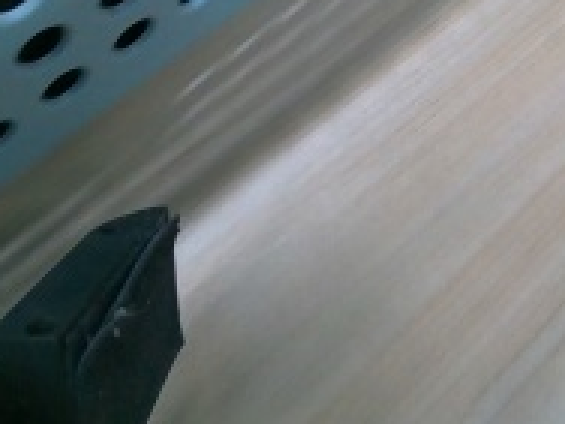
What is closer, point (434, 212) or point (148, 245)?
point (148, 245)

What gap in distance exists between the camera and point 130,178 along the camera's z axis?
13.6cm

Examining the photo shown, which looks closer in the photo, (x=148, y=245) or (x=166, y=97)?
(x=148, y=245)

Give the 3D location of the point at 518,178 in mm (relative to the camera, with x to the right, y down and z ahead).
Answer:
(54, -8, 145)

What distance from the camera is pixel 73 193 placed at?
0.13 meters

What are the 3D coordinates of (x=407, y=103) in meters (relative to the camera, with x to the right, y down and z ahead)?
(0.028, -0.025, 0.146)

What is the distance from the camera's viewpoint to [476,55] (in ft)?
0.50

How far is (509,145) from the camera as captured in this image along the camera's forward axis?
0.481ft

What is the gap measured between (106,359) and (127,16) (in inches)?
2.35

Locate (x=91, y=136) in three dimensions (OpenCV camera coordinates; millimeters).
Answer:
(-39, -15, 136)

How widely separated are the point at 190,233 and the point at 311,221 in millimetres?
25

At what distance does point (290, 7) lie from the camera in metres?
0.15

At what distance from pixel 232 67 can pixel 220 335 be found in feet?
0.19

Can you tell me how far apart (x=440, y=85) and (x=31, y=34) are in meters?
0.09

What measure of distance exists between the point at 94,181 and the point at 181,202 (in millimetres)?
18

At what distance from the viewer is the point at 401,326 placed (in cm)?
13.5

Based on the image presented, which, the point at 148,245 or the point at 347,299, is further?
the point at 347,299

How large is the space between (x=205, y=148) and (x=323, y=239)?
3.1 cm

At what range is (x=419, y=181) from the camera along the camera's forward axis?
142 mm

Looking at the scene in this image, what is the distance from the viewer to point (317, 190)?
0.14 m

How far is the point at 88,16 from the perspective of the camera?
100 mm
